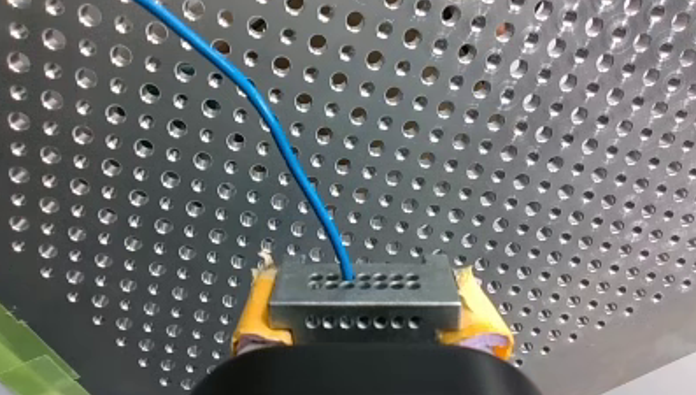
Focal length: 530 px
Is the spot at pixel (7, 369) further away from the camera than the grey connector @ (363, 295)? Answer yes or no.
Yes.

Can you tell me which is farther away, the spot at pixel (693, 350) or the spot at pixel (120, 258)? Tell me briefly.
My answer is the spot at pixel (693, 350).

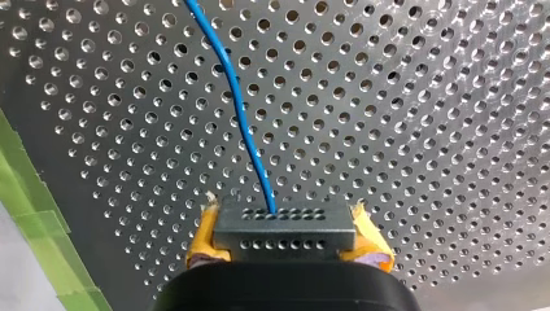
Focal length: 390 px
Is the connector @ (284, 223) further away from the camera than the spot at pixel (36, 158)? Answer yes or no.
No.

Can you tell me which is farther away, the spot at pixel (446, 261) or the spot at pixel (300, 235)? Tell me briefly.
My answer is the spot at pixel (446, 261).

